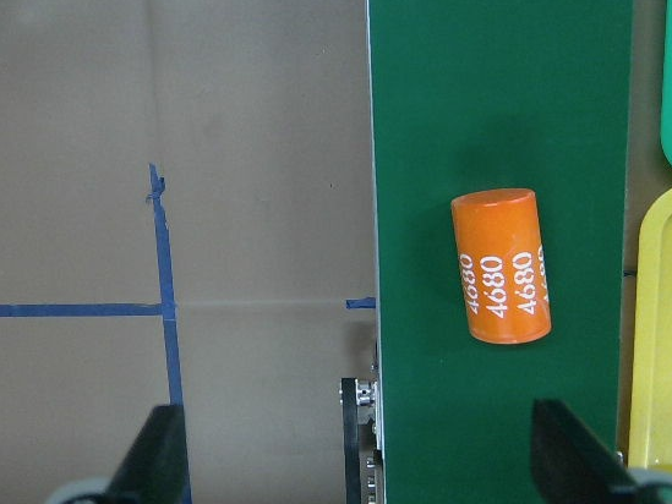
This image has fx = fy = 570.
Query: Distance from the end of the fingers to the orange cylinder, please.
Result: Roughly 7.0 inches.
